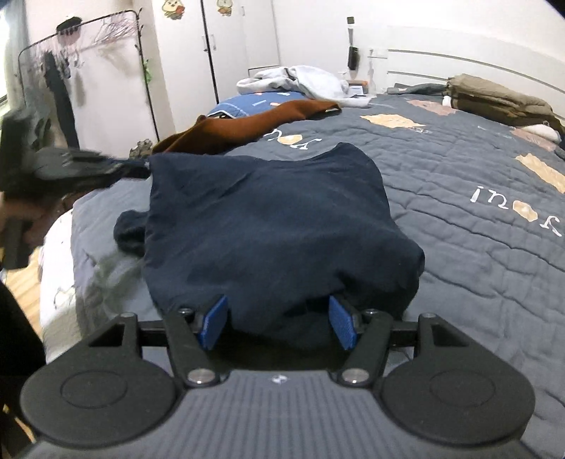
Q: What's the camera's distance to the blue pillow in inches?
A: 36.8 inches
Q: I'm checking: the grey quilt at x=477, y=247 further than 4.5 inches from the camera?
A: yes
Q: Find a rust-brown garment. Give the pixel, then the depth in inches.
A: x=247, y=124, 24.9 inches
